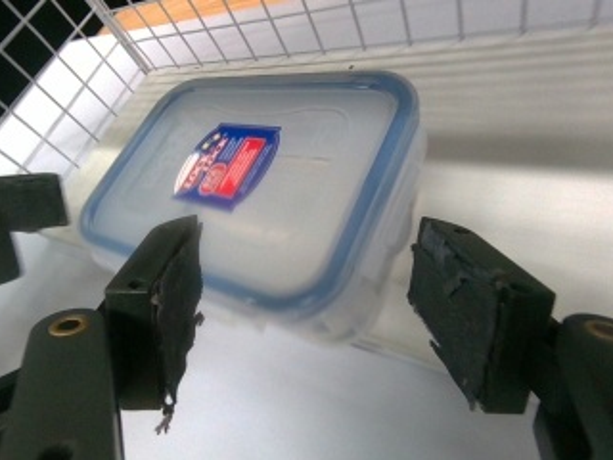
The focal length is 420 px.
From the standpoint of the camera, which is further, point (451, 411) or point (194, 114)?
point (194, 114)

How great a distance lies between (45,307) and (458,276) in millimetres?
254

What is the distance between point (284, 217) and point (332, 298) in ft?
0.097

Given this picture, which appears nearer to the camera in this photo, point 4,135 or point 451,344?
point 451,344

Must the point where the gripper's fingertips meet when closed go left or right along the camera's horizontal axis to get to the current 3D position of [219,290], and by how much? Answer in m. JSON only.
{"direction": "left", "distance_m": 0.023}

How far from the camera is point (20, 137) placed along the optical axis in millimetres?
397

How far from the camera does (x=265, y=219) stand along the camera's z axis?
12.6 centimetres

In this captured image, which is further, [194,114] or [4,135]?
[4,135]

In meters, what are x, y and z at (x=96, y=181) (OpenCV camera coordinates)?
(-0.144, -0.034, 0.272)

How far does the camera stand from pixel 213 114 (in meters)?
0.169

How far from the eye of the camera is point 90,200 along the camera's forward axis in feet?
0.552

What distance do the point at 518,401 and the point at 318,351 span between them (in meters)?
0.099

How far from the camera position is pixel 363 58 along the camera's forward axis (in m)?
0.233

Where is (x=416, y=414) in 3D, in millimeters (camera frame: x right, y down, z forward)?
(37, 62, 144)

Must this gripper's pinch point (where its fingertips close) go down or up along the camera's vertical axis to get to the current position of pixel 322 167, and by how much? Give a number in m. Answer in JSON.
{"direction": "up", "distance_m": 0.026}

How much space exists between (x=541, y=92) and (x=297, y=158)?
0.366 ft

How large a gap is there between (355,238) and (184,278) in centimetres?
4.9

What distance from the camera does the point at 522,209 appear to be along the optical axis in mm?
155

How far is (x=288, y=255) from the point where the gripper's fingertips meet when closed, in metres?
0.005

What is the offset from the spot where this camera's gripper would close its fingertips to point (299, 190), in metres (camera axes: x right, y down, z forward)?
(0.000, -0.018, 0.015)

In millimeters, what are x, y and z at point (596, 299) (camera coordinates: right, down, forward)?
(86, 21, 132)

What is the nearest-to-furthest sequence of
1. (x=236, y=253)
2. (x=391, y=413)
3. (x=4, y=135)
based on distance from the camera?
1. (x=236, y=253)
2. (x=391, y=413)
3. (x=4, y=135)

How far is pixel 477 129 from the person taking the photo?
0.591 feet

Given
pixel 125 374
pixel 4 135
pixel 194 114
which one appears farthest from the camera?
pixel 4 135

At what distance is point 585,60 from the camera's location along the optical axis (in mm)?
179

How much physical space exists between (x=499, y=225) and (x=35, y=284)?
10.71 inches

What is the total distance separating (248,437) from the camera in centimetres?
16.0
